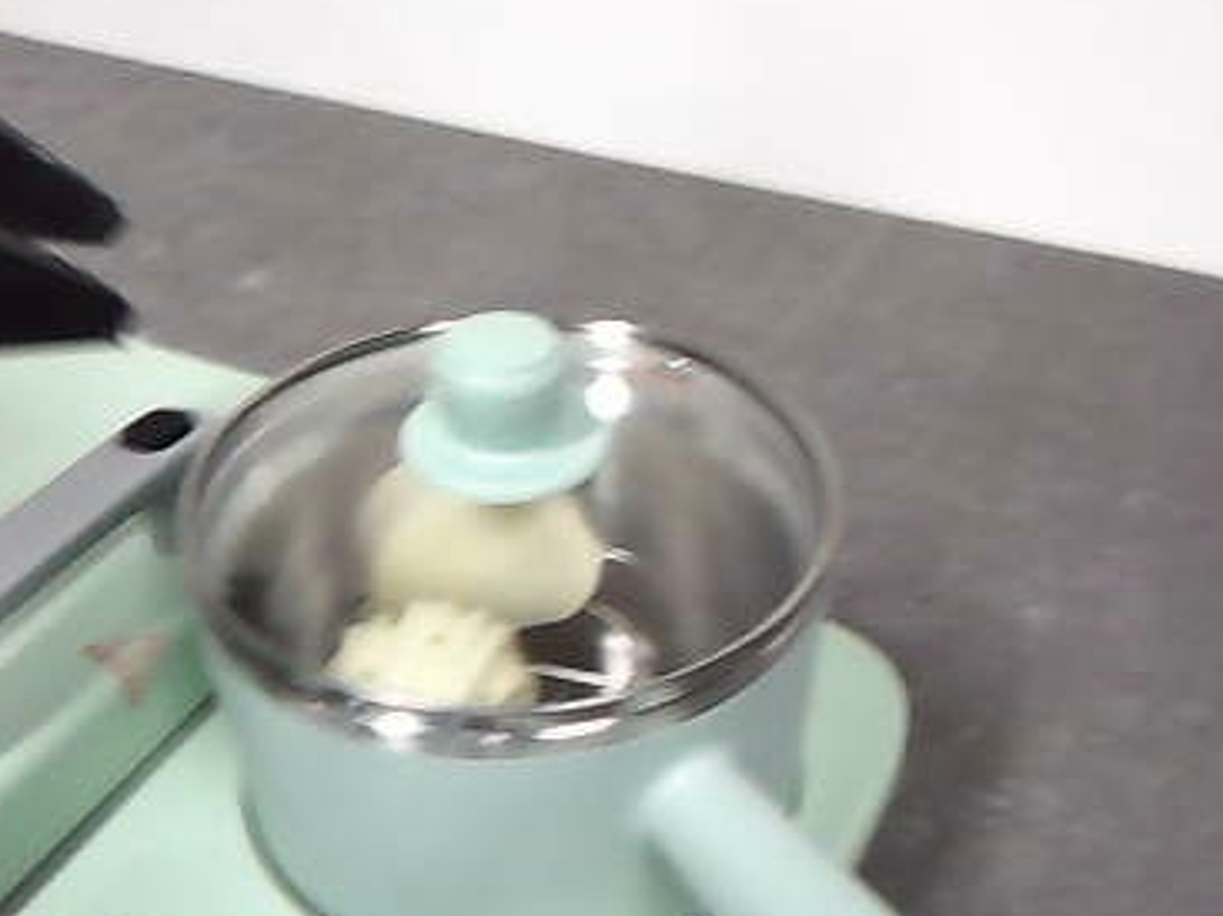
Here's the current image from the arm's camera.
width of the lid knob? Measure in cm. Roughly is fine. It's about 4 centimetres across.
